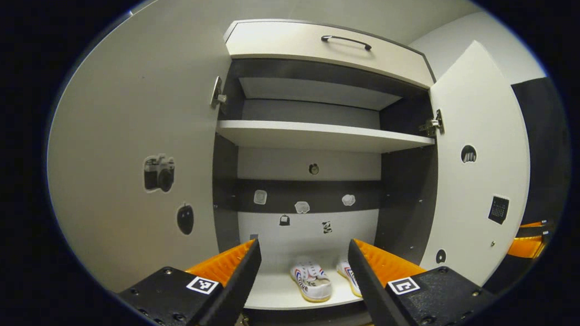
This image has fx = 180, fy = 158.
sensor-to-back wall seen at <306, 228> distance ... 51.5cm
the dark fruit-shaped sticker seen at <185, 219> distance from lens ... 15.7cm
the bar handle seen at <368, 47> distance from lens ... 28.3cm
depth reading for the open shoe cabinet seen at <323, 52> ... 28.0cm
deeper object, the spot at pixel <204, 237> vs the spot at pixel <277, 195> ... the spot at pixel <277, 195>
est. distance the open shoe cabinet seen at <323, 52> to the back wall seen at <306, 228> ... 53.7cm
